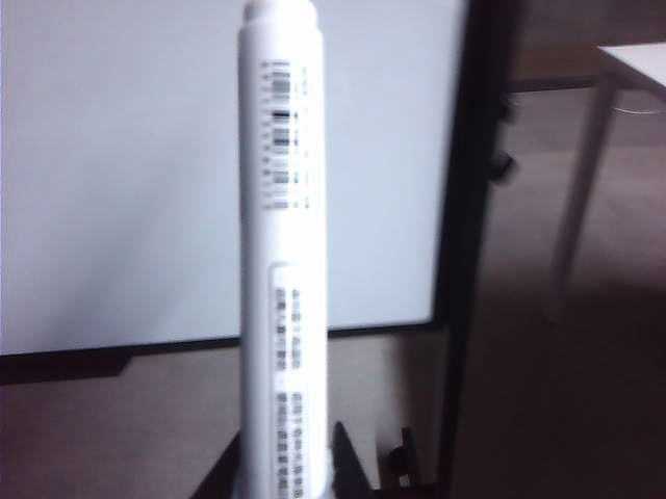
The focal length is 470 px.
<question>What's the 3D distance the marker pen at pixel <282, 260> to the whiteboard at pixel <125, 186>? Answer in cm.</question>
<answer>35.7</answer>
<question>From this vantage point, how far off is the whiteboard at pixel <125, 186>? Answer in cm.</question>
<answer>38.7</answer>
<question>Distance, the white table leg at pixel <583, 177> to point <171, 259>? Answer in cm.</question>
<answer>111.3</answer>
